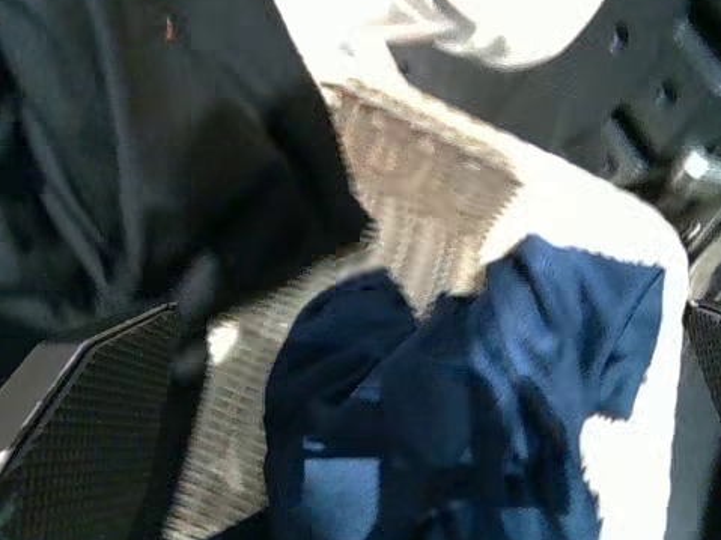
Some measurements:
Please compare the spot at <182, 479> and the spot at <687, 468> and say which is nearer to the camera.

The spot at <687, 468>

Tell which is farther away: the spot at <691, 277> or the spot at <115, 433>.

The spot at <691, 277>

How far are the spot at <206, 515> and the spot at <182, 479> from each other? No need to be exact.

18 millimeters

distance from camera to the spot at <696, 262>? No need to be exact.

238 millimeters

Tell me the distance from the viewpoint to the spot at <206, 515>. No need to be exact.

254 millimeters

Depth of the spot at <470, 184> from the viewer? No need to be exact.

259 millimeters

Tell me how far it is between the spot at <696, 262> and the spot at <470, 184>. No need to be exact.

99 millimeters

